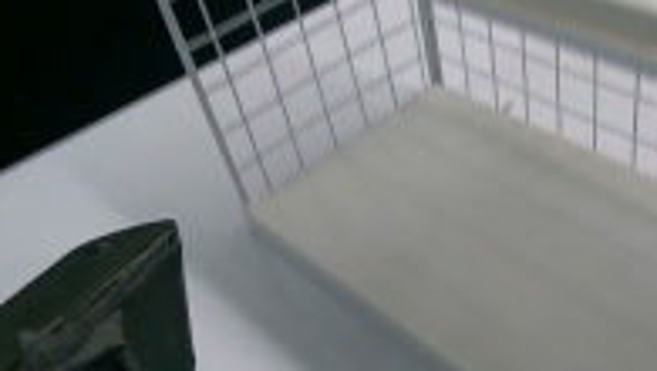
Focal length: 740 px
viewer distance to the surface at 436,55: 18.8 inches.
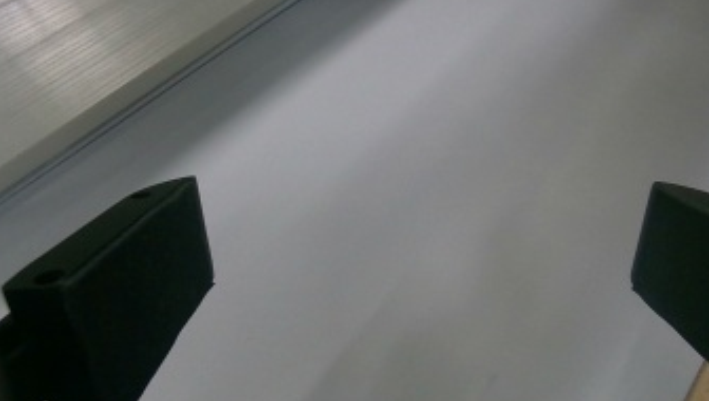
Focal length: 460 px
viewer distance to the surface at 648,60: 7.9 inches.
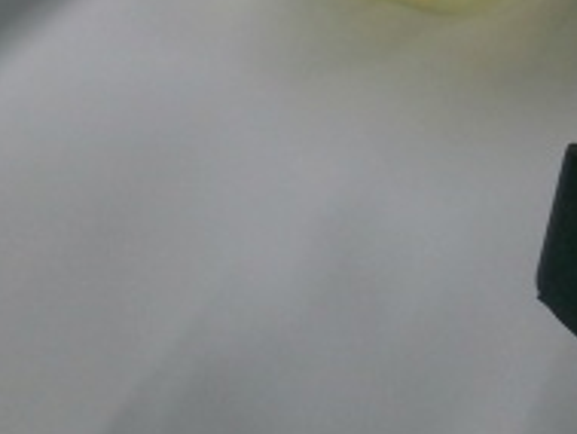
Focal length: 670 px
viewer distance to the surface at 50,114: 7.3 inches.
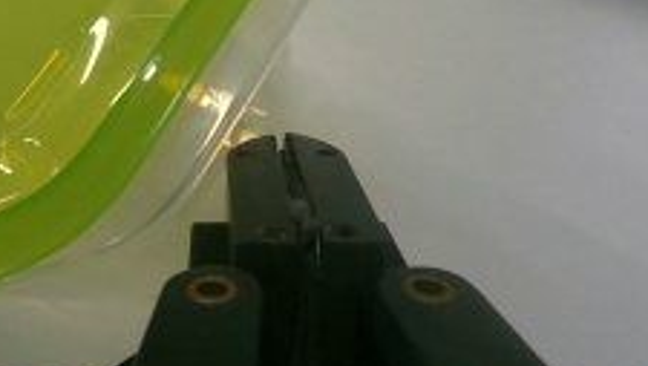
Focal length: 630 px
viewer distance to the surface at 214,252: 3.3 inches.
